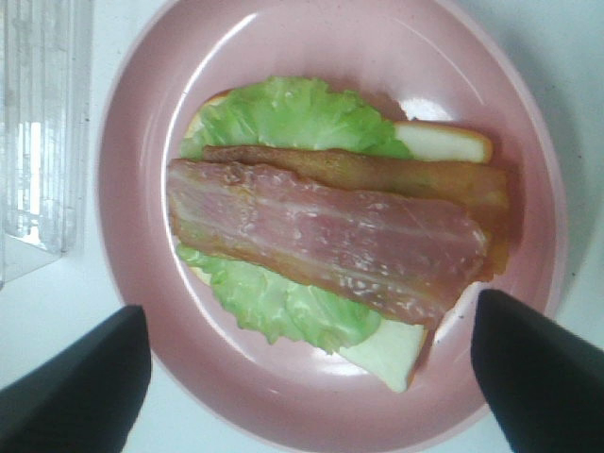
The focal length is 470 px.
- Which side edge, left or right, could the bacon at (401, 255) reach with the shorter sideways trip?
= right
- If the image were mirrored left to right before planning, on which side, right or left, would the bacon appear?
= left
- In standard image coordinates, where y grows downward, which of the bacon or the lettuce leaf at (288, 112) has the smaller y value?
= the lettuce leaf
